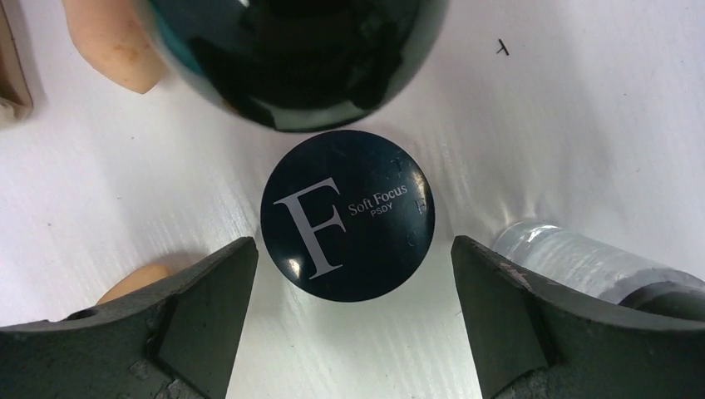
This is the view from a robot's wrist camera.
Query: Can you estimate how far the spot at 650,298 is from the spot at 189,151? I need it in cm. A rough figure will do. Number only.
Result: 16
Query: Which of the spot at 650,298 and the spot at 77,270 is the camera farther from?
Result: spot at 77,270
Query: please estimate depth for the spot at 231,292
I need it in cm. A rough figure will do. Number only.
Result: 12
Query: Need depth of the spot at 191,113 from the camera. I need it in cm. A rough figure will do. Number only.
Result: 15
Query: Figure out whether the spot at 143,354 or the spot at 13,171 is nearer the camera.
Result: spot at 143,354
